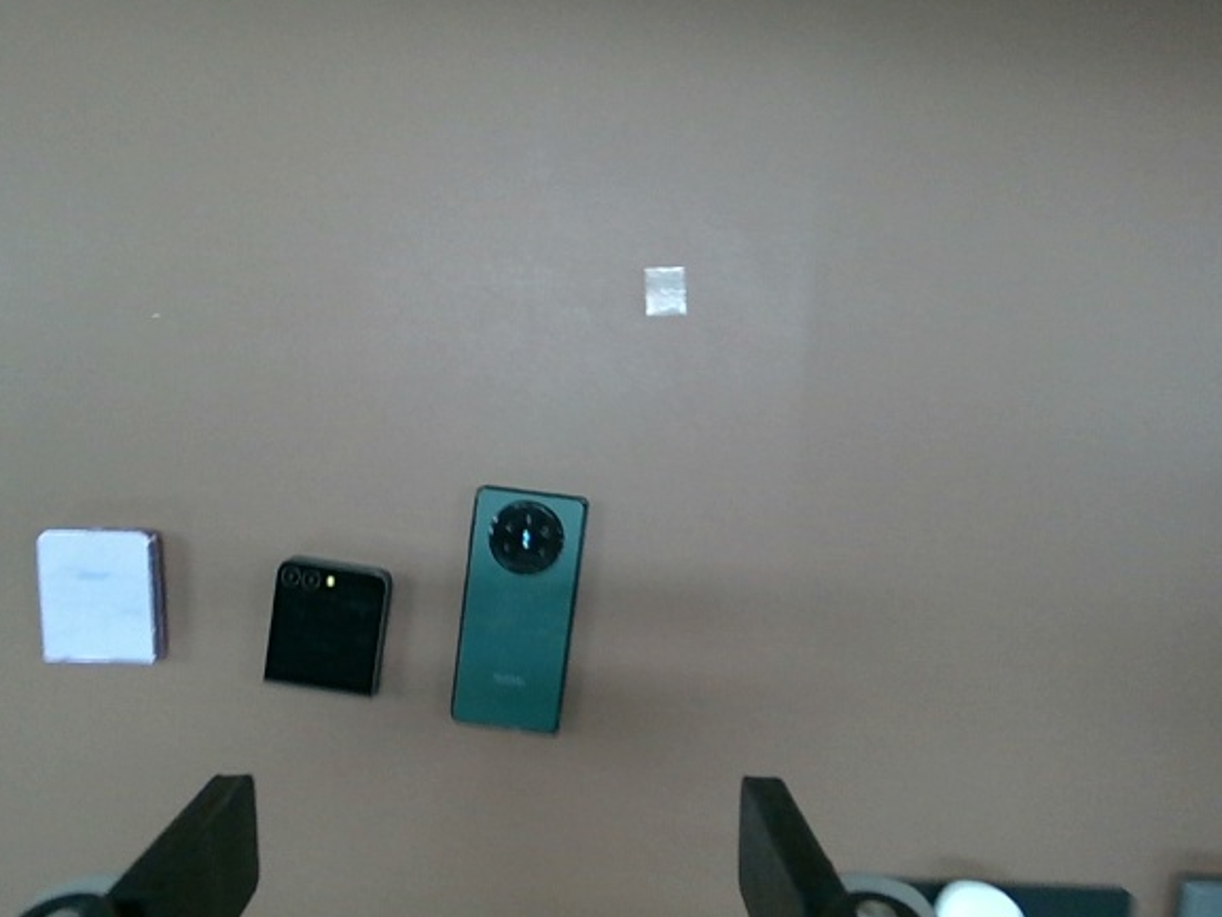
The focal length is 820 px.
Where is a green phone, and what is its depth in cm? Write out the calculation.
Location: (528, 534)
Endpoints: (502, 725), (532, 492)
Span in pixels = sqrt((532 - 502)^2 + (725 - 492)^2) = 235 px
True span ≈ 15.3 cm
Depth = focal length * true span / span in pixels = 820 * 15.3 / 235 = 53.4 cm
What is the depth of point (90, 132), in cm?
51.2
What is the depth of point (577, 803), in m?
0.546
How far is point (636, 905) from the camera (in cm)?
55.1
